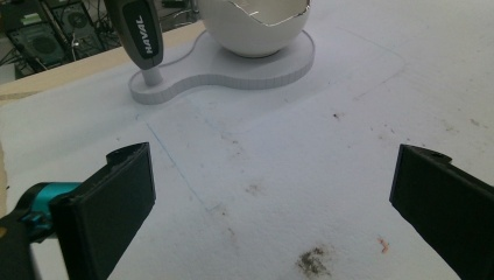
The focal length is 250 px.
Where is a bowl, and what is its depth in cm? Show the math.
Location: (254, 26)
Edge pixels: (206, 28), (302, 28)
Span in the image = 302 - 206 = 96 px
Actual span ≈ 11.3 cm
Depth = focal length · actual span / span in the image = 250 · 11.3 / 96 = 29.4 cm
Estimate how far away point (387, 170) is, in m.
0.229
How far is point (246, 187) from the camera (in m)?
0.221
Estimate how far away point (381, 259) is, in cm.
18.0
